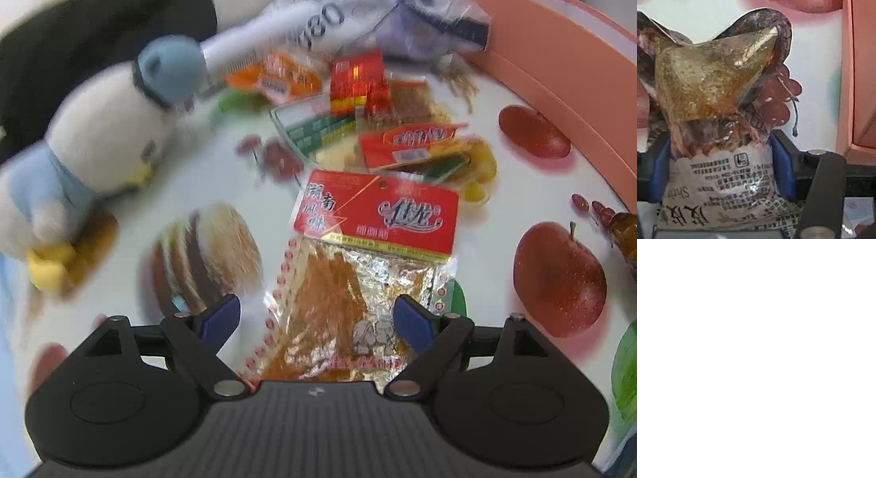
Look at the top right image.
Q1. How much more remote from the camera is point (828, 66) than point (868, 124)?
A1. about 83 mm

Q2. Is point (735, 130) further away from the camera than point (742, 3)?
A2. no

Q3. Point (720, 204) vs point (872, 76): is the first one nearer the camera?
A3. yes

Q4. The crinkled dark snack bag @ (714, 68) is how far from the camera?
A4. about 127 mm

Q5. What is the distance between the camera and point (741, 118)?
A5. about 124 mm

